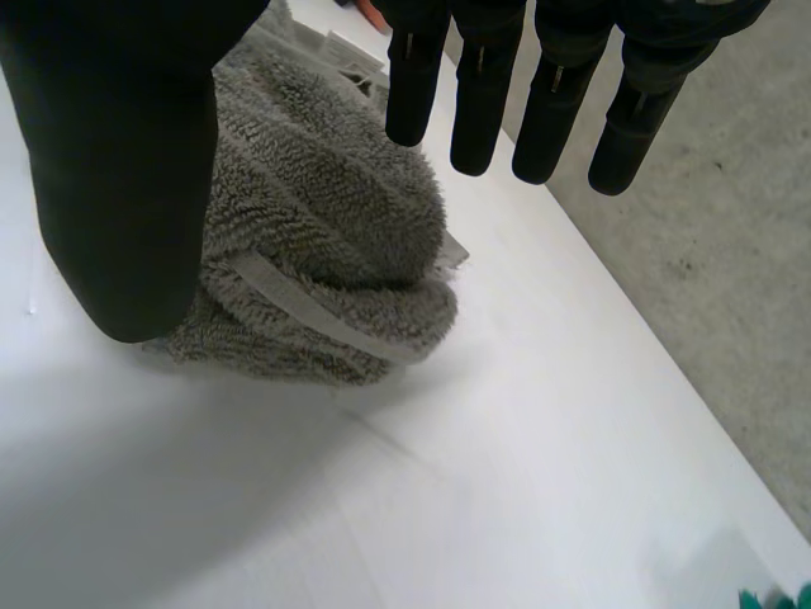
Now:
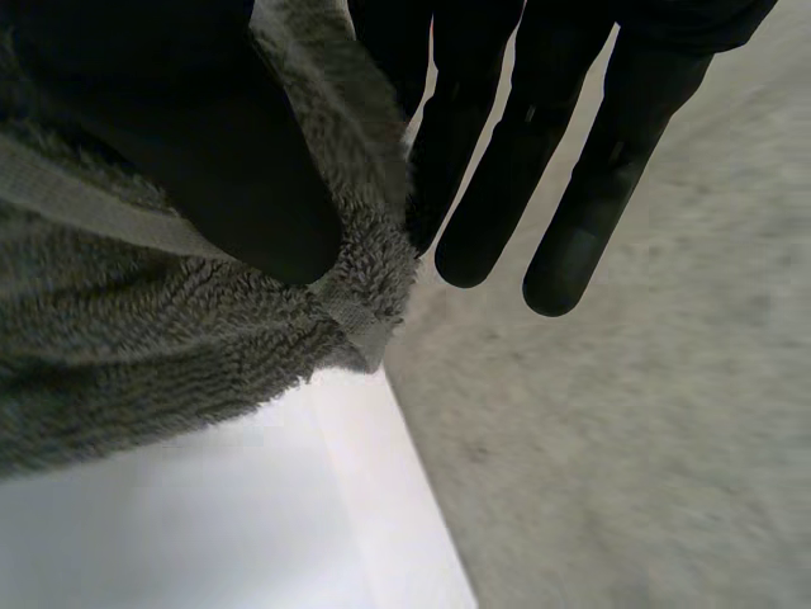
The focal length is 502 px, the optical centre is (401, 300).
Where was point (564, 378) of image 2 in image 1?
[779, 174]
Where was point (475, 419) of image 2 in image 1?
[677, 237]
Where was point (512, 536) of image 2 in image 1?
[736, 338]
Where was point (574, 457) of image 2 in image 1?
[801, 250]
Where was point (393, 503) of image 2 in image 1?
[620, 323]
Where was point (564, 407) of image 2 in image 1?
[783, 204]
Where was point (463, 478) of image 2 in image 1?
[671, 297]
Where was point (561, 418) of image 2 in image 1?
[781, 214]
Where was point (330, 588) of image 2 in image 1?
[613, 387]
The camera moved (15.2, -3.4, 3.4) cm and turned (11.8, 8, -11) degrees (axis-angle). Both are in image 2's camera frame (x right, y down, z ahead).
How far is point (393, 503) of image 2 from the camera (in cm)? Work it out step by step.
Match in image 1: (620, 323)
Lens distortion: small
With the camera's turn undone = (620, 323) rotated by (-11.8, -8, 11) degrees = (530, 460)
Shift in x = 530 − 393 = 137 px
Pixels from centre = 530 − 401 = 129 px
Depth = (focal length × move right − pixels from centre × move ahead) / shift = (502 × 15.2 − 129 × 3.4) / 137 = (7630.4 − 438.6) / 137 = 7191.8 / 137 = 52.5 cm
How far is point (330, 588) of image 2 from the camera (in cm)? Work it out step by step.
Match in image 1: (613, 387)
Lens distortion: small
With the camera's turn undone = (613, 387) rotated by (-11.8, -8, 11) degrees = (515, 526)
Shift in x = 515 − 330 = 185 px
Pixels from centre = 515 − 401 = 114 px
Depth = (focal length × move right − pixels from centre × move ahead) / shift = (502 × 15.2 − 114 × 3.4) / 185 = (7630.4 − 387.6) / 185 = 7242.8 / 185 = 39.2 cm
